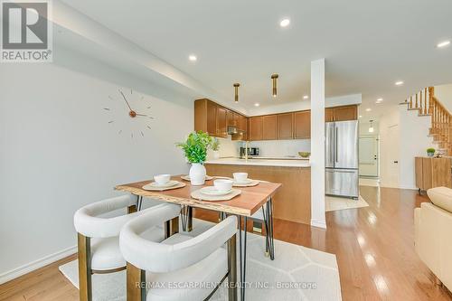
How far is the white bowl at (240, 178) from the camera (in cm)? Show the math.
Edges: (233, 177), (248, 177)
True size: about 15.8 cm
Size in the image = 248 - 233 = 15 px
Focal length: about 170 px
Distance from the camera = focal length * true size / size in the image = 170 * 15.8 / 15 = 179.1 cm
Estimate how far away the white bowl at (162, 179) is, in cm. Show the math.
Edges: (154, 179), (170, 178)
True size: about 16.8 cm
Size in the image = sqrt((170 - 154)^2 + (179 - 178)^2) = 16 px
Distance from the camera = focal length * true size / size in the image = 170 * 16.8 / 16 = 178.5 cm
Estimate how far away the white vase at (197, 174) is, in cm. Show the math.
Edges: (197, 163), (197, 185)
True size: about 23.6 cm
Size in the image = 185 - 163 = 22 px
Distance from the camera = focal length * true size / size in the image = 170 * 23.6 / 22 = 182.4 cm
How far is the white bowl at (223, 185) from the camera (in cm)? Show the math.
Edges: (213, 183), (232, 185)
True size: about 15.8 cm
Size in the image = sqrt((232 - 213)^2 + (185 - 183)^2) = 19 px
Distance from the camera = focal length * true size / size in the image = 170 * 15.8 / 19 = 141.4 cm
